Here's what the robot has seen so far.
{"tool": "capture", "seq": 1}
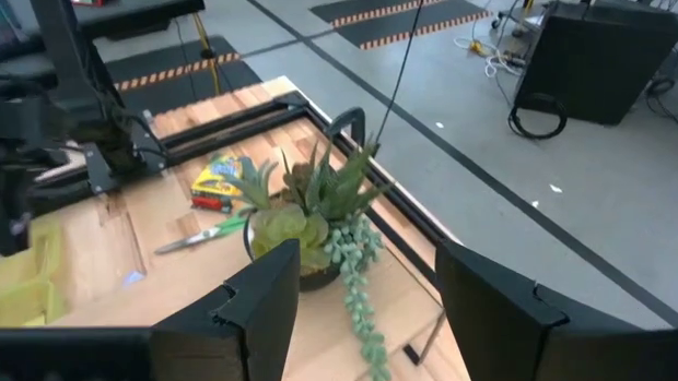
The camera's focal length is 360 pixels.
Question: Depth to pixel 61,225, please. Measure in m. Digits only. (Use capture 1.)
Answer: 0.59

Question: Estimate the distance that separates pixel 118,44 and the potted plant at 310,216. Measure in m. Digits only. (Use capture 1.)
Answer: 3.52

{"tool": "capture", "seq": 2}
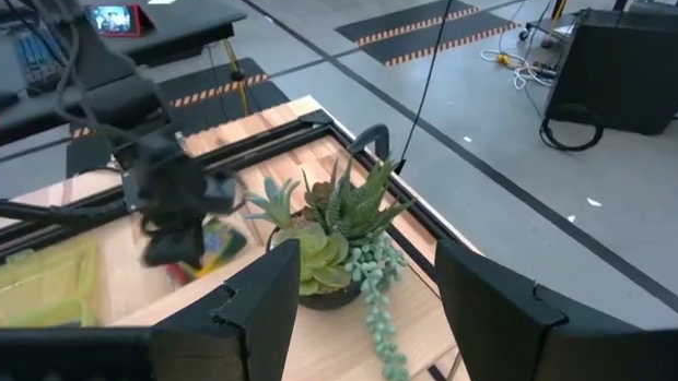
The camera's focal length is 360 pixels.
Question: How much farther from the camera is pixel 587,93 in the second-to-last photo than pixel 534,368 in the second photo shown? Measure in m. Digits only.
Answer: 2.08

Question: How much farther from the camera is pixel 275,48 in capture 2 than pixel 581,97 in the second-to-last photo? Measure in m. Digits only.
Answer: 1.25

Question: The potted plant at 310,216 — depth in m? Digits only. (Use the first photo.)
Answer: 0.31

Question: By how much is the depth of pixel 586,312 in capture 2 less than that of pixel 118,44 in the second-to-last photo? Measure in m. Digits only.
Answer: 2.95

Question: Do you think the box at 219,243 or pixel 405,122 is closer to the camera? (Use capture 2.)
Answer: box at 219,243

